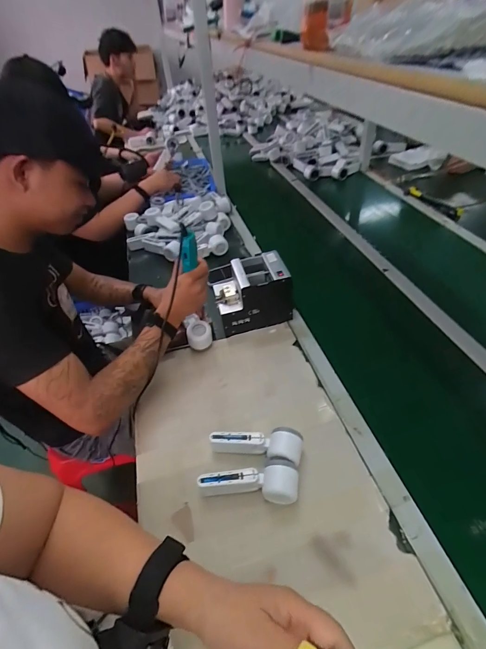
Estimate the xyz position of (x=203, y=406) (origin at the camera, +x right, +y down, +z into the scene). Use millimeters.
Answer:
(-84, 176, 714)

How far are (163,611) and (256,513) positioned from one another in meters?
0.305

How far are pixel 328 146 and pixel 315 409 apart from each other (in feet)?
4.057

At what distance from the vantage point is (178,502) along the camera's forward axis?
57.4 cm

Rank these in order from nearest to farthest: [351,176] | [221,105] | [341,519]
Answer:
[341,519] < [351,176] < [221,105]

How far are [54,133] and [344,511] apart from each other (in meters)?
0.748

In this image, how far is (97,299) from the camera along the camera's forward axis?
922 millimetres

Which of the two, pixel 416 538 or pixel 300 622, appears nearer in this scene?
pixel 300 622

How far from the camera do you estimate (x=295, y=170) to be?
148.1cm

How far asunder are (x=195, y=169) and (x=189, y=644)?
4.955 feet

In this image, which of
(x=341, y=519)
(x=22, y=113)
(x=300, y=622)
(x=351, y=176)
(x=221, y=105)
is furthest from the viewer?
(x=221, y=105)

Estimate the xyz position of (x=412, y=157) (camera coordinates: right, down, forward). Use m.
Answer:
(0.681, -0.672, 1.340)

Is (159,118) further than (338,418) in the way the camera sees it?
Yes

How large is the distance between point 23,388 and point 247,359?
1.464ft

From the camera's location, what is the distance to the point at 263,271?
2.672 feet

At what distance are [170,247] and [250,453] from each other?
2.285ft

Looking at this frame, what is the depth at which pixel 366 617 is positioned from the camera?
1.480 ft

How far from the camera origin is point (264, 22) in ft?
2.505

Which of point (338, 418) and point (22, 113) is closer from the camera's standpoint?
point (22, 113)

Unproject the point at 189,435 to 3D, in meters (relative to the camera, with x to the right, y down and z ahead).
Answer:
(-0.107, 0.222, 0.665)

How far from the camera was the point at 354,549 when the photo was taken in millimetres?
509

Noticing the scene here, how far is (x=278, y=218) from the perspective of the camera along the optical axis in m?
1.424

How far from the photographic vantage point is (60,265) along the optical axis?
0.910 m
